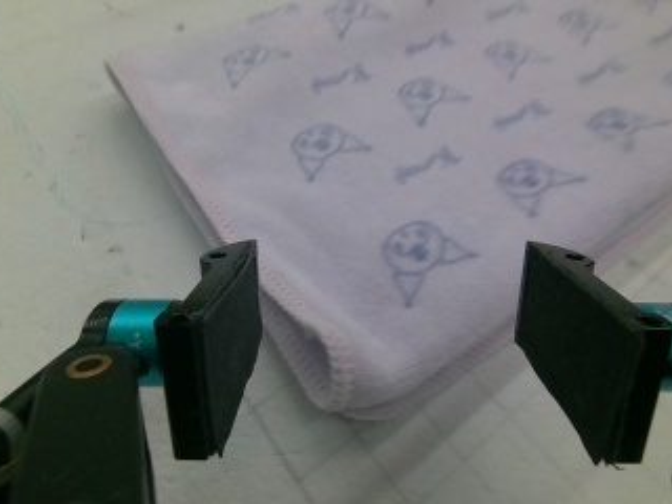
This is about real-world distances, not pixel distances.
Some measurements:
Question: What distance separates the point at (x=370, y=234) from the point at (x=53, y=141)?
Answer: about 14.2 cm

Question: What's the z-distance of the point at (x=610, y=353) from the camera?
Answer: about 7.2 cm

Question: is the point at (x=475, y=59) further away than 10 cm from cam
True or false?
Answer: true

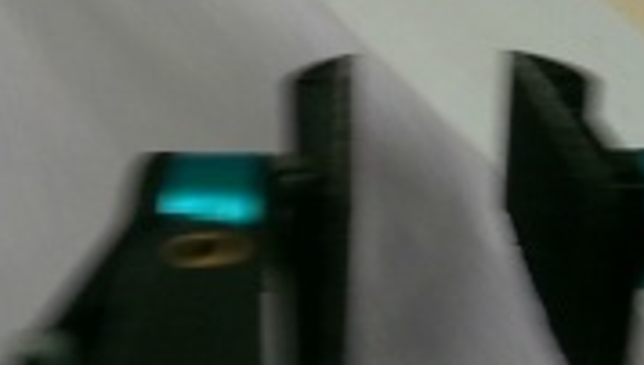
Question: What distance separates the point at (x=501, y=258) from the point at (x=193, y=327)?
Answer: about 20.2 cm

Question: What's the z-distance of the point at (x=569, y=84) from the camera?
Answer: about 10.3 cm

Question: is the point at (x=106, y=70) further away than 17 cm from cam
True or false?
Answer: true

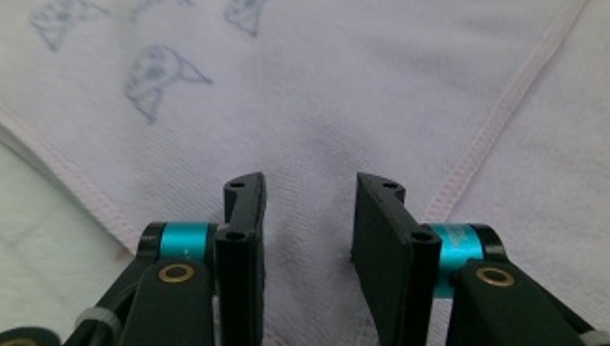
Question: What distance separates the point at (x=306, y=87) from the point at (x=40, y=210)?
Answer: about 9.2 cm

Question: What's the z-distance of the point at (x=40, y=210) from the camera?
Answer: about 11.4 cm

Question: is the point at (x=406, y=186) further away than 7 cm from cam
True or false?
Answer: true

